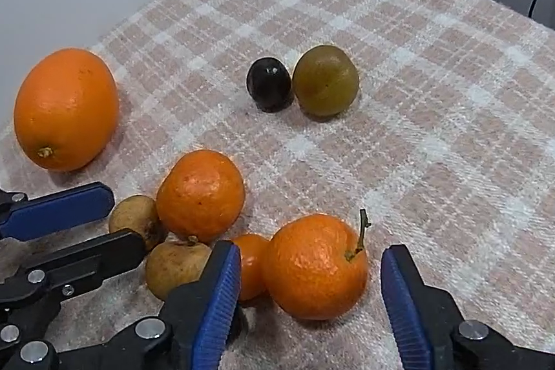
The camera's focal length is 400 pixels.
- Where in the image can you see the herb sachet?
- not visible
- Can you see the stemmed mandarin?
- yep
